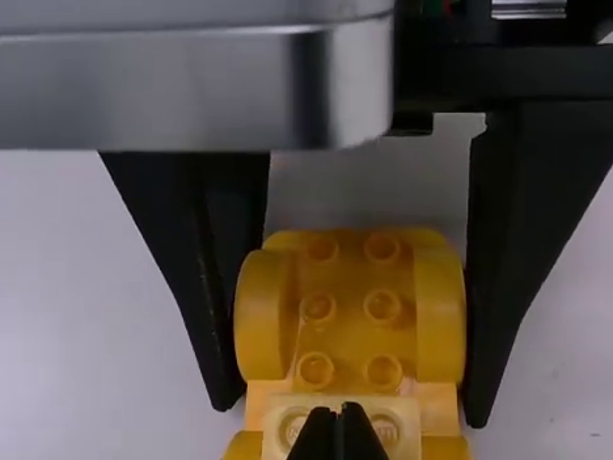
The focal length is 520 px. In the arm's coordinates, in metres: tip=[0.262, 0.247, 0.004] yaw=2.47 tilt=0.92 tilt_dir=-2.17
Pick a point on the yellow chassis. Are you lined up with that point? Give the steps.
Yellow chassis: pixel (351, 281)
Where the gripper would land if it went straight down: (353, 454)
Offset right in the picture ≈ 0.002 m
Offset up in the picture ≈ 0.036 m
Picture right, in the arm's axes = (cos(yaw), sin(yaw)) = (cos(2.47), sin(2.47)) = (-0.783, 0.622)
Picture up, in the arm's axes = (-sin(yaw), cos(yaw)) = (-0.622, -0.783)
Move = offset right × picture right + offset up × picture up = 0.002 × (-0.783, 0.622) + 0.036 × (-0.622, -0.783) = (-0.024, -0.027) m
Target = tip + move = (0.262, 0.247) + (-0.024, -0.027) = (0.238, 0.220) m
Distance to move = √((-0.024)² + (-0.027)²) = 0.036 m
Lined up (within 0.02 m)? 0.036 ≥ 0.02, so no
